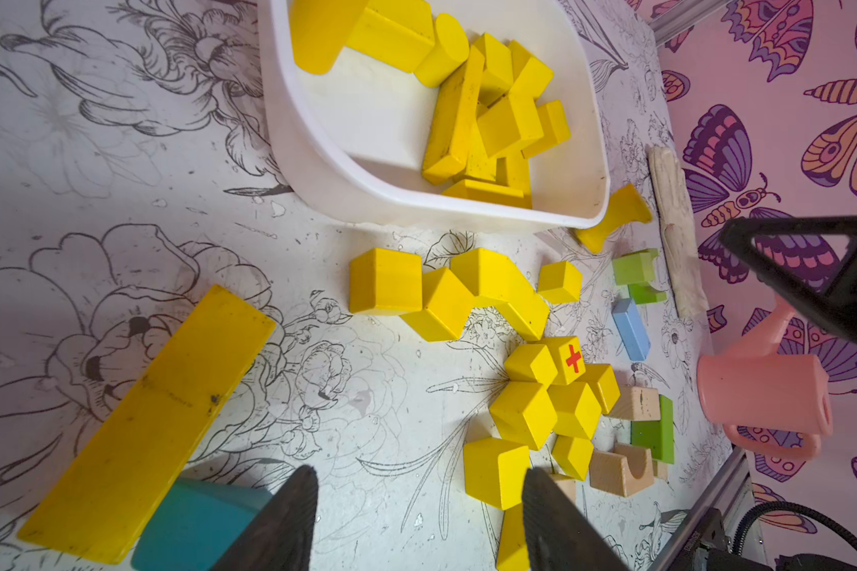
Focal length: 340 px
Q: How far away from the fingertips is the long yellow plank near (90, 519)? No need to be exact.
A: about 11 cm
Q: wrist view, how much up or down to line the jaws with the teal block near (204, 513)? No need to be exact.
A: 4 cm down
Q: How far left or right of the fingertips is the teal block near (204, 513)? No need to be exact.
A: 8 cm to the left
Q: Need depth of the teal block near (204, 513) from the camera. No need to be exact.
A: about 13 cm
